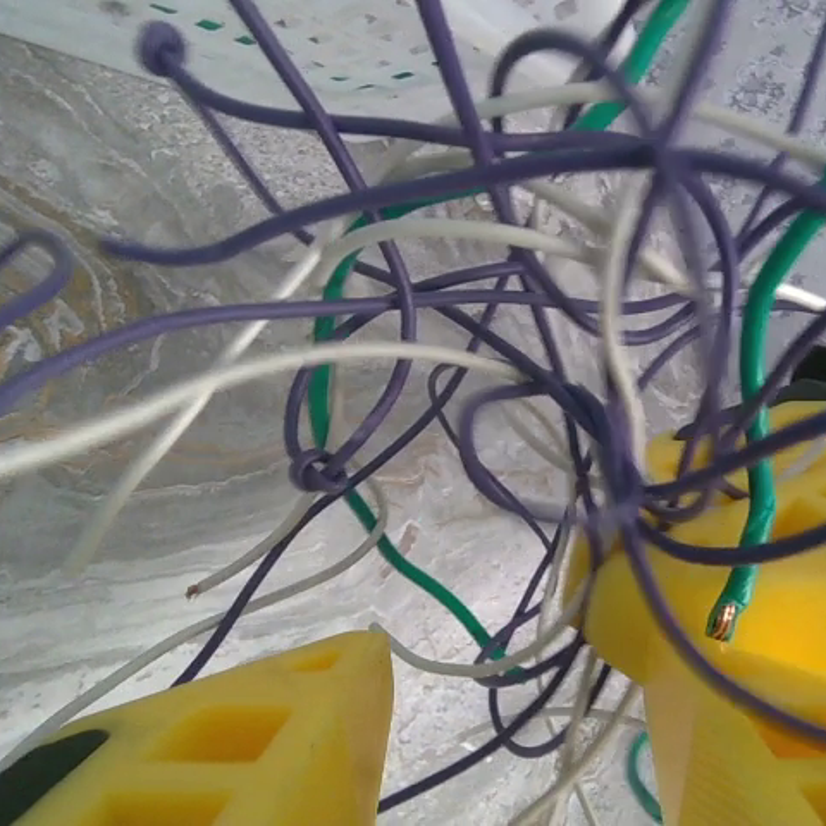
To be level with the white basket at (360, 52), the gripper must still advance 12 centimeters.
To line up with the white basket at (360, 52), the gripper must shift left.
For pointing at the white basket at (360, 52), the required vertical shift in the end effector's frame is up.
